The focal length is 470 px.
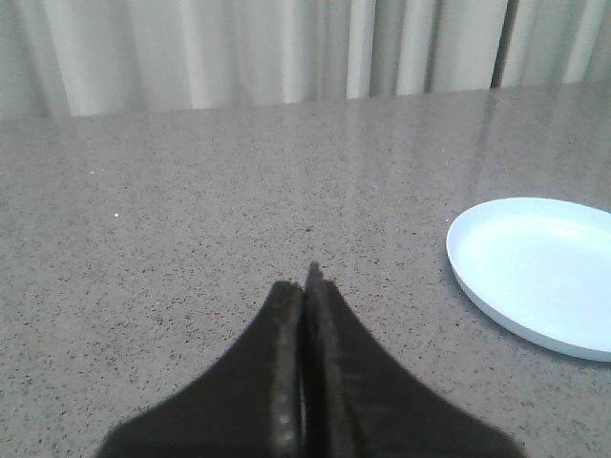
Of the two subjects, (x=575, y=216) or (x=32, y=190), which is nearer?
(x=575, y=216)

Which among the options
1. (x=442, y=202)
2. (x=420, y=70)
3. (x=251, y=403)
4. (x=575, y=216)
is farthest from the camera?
(x=420, y=70)

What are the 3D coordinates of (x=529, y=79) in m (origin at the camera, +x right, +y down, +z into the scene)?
(0.372, -0.214, 0.788)

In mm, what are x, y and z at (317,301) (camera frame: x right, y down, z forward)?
(3, 21, 106)

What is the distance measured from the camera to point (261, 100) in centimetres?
73.8

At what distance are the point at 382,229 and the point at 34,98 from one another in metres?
0.56

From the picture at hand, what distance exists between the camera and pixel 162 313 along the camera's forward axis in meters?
0.35

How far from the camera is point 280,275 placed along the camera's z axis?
381 millimetres

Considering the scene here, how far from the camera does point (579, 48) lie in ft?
2.51

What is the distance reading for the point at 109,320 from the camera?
34.3 cm

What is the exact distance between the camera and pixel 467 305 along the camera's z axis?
34.9cm

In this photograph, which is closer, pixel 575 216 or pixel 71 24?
pixel 575 216

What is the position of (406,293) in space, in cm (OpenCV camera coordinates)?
(7.7, 6.6, 36.2)

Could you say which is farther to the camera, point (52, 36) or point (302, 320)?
point (52, 36)

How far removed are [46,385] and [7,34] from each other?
0.54m

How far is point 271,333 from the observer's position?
0.09 m

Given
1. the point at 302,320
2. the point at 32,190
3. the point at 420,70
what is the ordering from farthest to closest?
the point at 420,70, the point at 32,190, the point at 302,320

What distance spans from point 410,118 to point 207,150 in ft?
0.94

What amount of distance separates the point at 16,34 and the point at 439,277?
63.7cm

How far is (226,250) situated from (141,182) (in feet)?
0.55

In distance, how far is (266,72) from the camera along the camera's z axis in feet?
2.34

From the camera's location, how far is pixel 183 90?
0.70m

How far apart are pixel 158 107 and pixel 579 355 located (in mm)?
627
